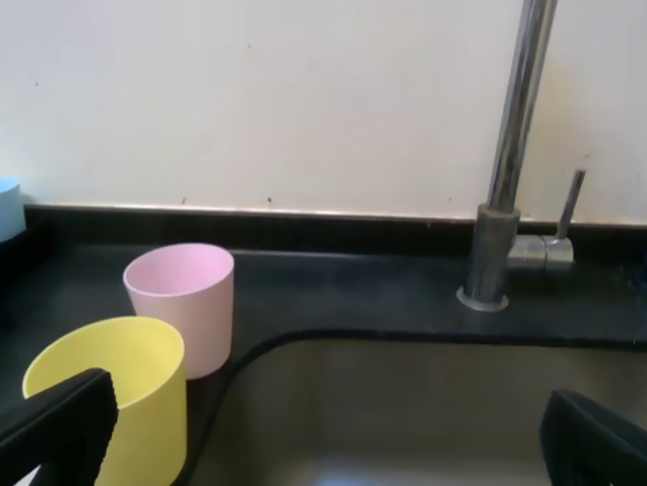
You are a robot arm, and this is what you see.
Question: The faucet, left or right of the fingertips, and how much?
Answer: Right 5.9in.

Question: fingers to the pink cup located at (x=178, y=278) how far
Answer: About 10.9in.

Question: tool tip to the yellow cup located at (x=131, y=346), distance please
Answer: About 8.2in.

Question: How far must the jaws travel forward to reach the level of the faucet?
Answer: About 10.9in.

